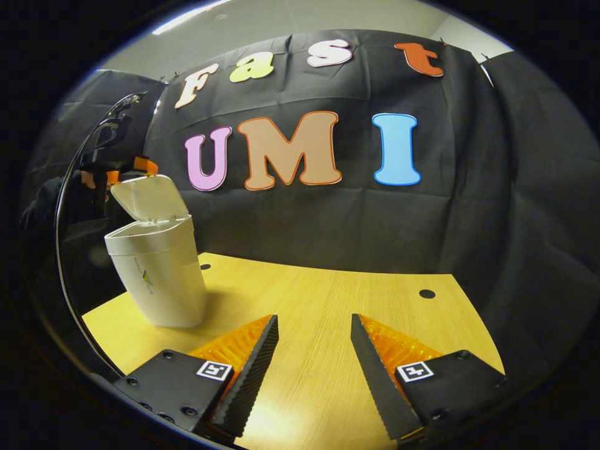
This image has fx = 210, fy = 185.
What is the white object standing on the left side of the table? A small trash bin
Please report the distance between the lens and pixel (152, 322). 35.8 centimeters
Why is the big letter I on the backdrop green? It's actually blue, not green.
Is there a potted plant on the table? No, there isn't one.
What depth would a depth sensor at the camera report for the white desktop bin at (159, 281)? 32.8 centimeters
